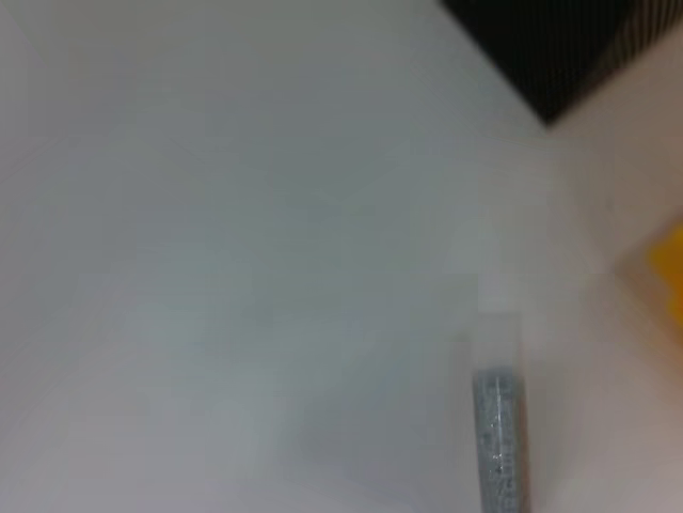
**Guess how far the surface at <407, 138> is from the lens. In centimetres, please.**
22.1 centimetres

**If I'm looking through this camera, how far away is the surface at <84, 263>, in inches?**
8.6 inches

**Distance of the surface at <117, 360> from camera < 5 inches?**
no

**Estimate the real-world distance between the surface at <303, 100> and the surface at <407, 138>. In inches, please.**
1.5 inches

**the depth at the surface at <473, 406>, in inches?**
8.1 inches

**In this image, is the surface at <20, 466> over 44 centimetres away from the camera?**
no

